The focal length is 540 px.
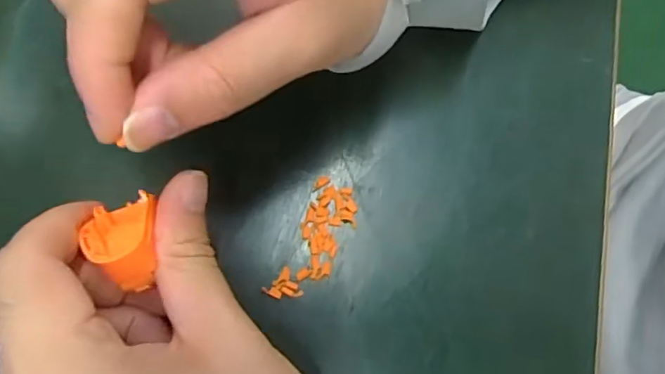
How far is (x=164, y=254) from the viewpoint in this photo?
0.536ft

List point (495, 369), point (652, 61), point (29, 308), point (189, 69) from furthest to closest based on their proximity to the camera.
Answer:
point (652, 61), point (495, 369), point (189, 69), point (29, 308)

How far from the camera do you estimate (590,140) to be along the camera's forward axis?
0.826 feet

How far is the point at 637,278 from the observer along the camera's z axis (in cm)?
31.8

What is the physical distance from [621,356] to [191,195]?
0.282m

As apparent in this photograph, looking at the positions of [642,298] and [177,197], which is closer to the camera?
[177,197]

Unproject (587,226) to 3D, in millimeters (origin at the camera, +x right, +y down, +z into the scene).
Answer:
(112, 17, 238)

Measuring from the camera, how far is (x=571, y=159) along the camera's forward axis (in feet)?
0.817

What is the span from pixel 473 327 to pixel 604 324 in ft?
0.516

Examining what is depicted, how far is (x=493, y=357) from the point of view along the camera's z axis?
22.1 centimetres

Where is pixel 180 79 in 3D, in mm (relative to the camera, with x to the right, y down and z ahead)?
(-42, -29, 148)

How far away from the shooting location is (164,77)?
14.8 centimetres

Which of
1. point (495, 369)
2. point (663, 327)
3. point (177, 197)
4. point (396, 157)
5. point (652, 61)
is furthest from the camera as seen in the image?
point (652, 61)

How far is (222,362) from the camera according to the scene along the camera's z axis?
14.4cm

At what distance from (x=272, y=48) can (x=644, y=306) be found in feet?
0.897

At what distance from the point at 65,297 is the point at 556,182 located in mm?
204

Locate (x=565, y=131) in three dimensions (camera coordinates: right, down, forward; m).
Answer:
(0.109, -0.026, 0.253)

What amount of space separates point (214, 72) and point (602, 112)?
19.3 cm

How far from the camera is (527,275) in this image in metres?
0.230

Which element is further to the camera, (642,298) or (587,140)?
(642,298)

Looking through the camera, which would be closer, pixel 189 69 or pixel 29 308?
pixel 29 308

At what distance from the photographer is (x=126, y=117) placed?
145 millimetres

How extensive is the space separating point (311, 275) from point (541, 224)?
10.4 centimetres
